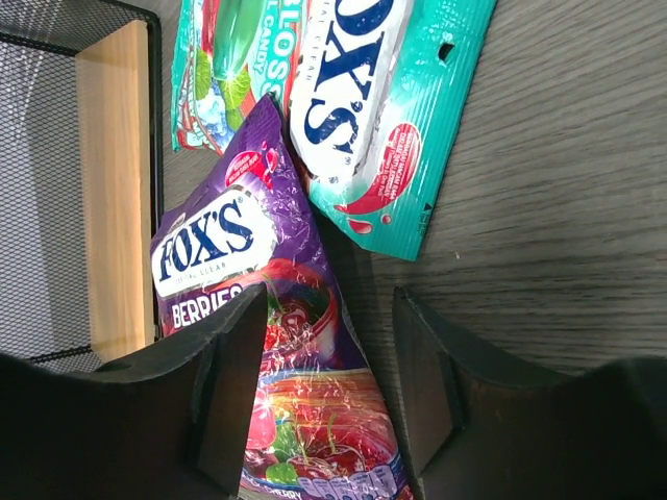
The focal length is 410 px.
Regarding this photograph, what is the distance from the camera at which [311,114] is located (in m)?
0.137

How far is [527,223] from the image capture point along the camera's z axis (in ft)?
0.386

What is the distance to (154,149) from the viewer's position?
28.6 centimetres

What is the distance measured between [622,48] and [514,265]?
6.1cm

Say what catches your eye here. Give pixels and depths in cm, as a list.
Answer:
- teal bag (354, 104): 13.0 cm
- purple bag (240, 260): 15.9 cm

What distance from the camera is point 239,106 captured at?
162 millimetres

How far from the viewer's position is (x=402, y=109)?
127 mm

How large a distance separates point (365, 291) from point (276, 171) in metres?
0.059

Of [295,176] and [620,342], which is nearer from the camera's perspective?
[620,342]

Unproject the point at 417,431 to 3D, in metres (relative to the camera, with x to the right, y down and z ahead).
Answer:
(0.021, 0.047, 0.104)

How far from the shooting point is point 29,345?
64.7 centimetres

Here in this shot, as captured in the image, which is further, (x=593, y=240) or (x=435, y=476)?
(x=593, y=240)

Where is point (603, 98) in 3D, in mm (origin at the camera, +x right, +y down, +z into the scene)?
(68, -38, 102)

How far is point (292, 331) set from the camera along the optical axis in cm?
15.0

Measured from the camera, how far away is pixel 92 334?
40.8cm

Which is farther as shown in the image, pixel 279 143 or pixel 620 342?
pixel 279 143

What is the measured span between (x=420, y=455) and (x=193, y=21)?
199 millimetres

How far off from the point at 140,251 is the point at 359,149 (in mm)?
223
